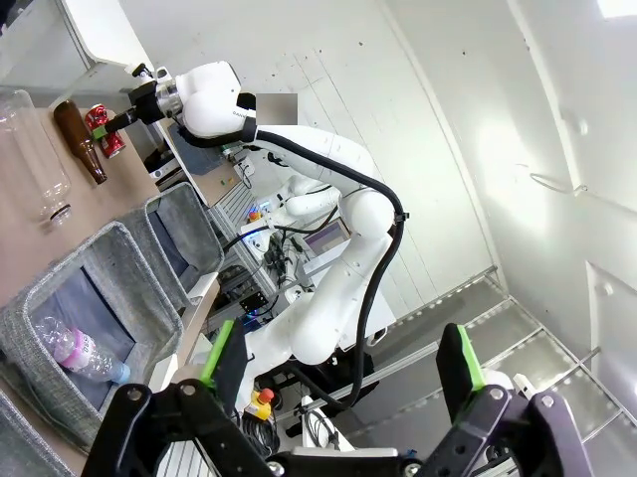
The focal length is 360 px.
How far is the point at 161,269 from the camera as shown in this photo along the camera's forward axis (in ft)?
2.062

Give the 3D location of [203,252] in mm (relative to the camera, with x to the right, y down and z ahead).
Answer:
(-298, 24, 905)

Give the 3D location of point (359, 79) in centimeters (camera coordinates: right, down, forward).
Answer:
(41.0, -163.0, 330.2)

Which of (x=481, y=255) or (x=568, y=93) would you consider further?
(x=481, y=255)

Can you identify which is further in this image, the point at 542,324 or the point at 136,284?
the point at 542,324

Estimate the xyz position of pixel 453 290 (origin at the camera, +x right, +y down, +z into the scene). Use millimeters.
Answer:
(1706, 593, 4325)

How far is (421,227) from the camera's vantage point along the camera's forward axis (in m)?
3.933

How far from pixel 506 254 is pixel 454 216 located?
752 millimetres

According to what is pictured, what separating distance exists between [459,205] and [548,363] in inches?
78.56

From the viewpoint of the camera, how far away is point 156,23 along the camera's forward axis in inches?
107.78

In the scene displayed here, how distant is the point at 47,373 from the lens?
0.274m

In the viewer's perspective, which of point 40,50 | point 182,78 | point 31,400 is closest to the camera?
point 31,400

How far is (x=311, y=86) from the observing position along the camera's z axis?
329.8 cm

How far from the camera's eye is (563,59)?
1.479 metres

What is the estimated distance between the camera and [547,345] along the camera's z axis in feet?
10.120

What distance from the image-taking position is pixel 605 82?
1277 mm

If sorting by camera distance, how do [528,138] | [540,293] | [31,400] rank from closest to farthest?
[31,400]
[528,138]
[540,293]

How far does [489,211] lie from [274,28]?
2915mm

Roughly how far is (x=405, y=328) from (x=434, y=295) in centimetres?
55.2

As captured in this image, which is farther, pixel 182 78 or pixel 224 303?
pixel 224 303

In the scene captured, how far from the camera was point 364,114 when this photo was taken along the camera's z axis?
3445 mm

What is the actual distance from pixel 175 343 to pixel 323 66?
3.295 m

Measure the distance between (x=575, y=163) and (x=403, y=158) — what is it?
1.976m
